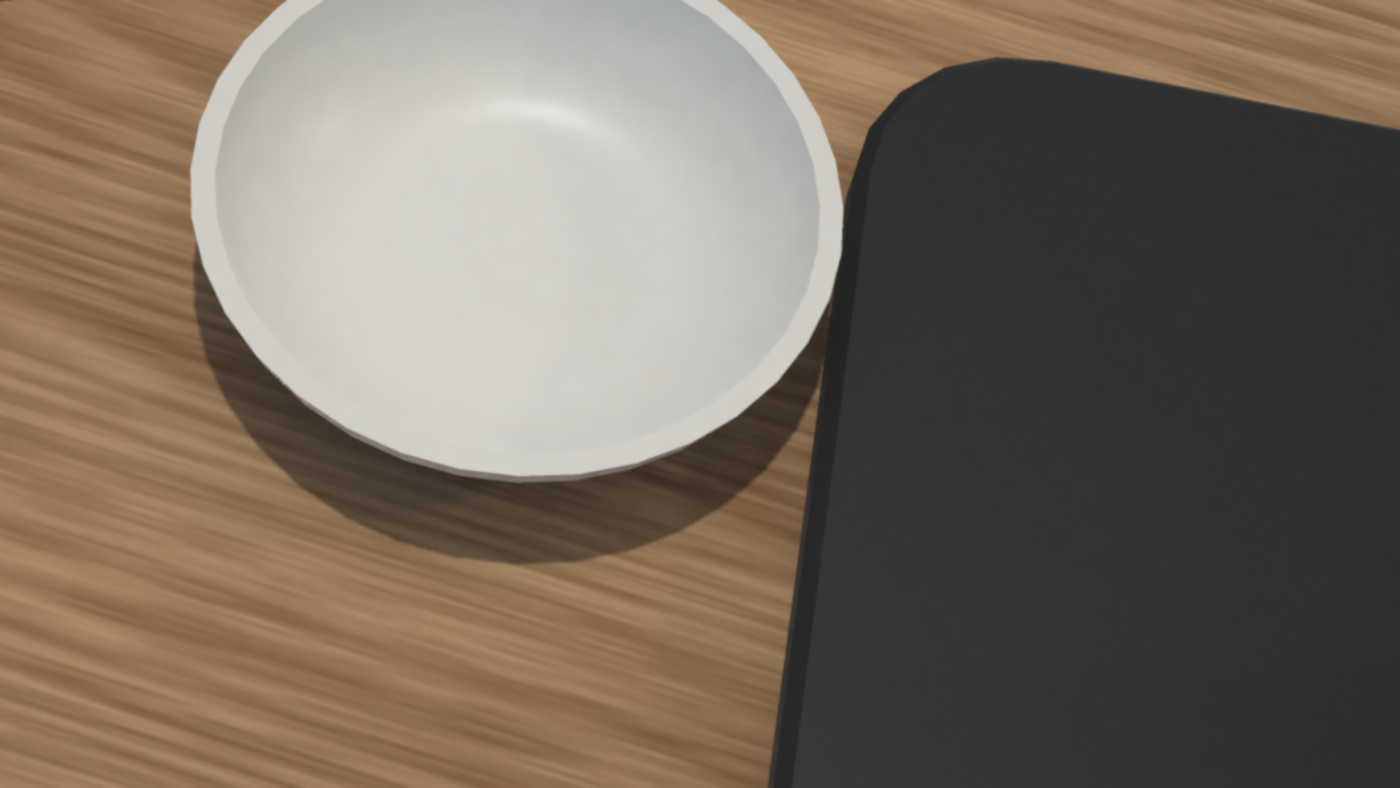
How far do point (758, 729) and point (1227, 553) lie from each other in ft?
0.21

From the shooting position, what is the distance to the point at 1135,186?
0.37 meters

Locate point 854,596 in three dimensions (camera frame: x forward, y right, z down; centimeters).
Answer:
(33.4, 1.9, 2.5)

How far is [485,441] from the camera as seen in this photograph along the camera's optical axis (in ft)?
1.12

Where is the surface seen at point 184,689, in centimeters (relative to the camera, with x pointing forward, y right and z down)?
(32.7, -6.1, 3.5)

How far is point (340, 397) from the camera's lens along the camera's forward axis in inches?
12.83

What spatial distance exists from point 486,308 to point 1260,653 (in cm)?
10.7

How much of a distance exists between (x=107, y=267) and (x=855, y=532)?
10.3 centimetres

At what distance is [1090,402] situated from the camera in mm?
353

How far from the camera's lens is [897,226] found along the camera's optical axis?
1.190 feet

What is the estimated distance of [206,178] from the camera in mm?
339

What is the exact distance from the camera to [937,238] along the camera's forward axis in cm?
36.3

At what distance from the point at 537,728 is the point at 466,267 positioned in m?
0.06

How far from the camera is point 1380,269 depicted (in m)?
0.37

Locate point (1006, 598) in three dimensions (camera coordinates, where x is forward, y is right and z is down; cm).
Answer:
(33.7, 3.8, 2.5)

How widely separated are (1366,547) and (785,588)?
0.07 m

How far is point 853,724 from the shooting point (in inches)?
12.82

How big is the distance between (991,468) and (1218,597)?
0.03m
